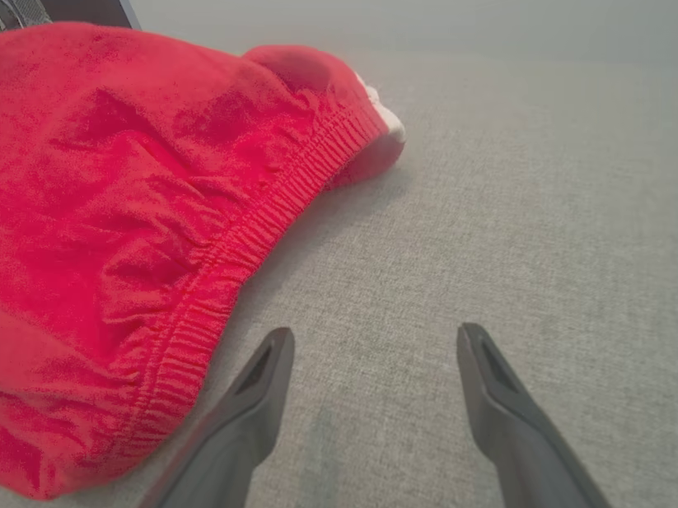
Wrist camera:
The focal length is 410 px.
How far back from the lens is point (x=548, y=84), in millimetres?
approx. 255 mm
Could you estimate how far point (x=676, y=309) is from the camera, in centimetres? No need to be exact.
approx. 13 cm
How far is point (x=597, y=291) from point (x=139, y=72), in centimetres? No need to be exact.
approx. 20 cm
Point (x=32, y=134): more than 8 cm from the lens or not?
yes
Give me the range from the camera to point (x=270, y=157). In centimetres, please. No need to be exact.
approx. 17 cm
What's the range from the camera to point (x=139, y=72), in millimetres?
approx. 176 mm
